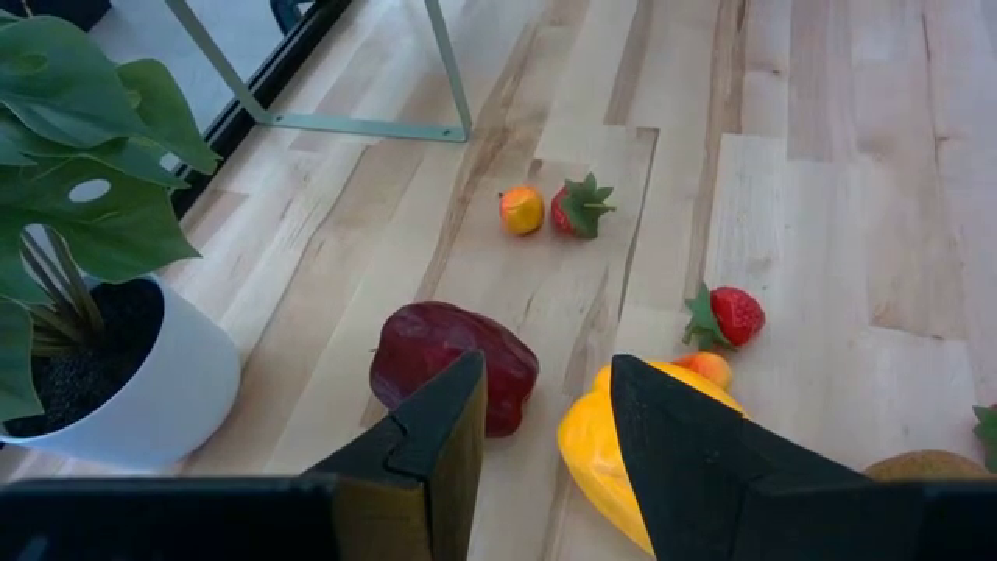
Prompt: If the arm drove the camera straight at either of the yellow pepper located at (586, 430) or the yellow fruit located at (521, 208) at the same speed, which would leave more time to stop before impact?
Response: The yellow fruit

Prompt: When painting this scene from back to front, would the yellow pepper located at (586, 430) be painted after the yellow fruit located at (521, 208)?
Response: Yes

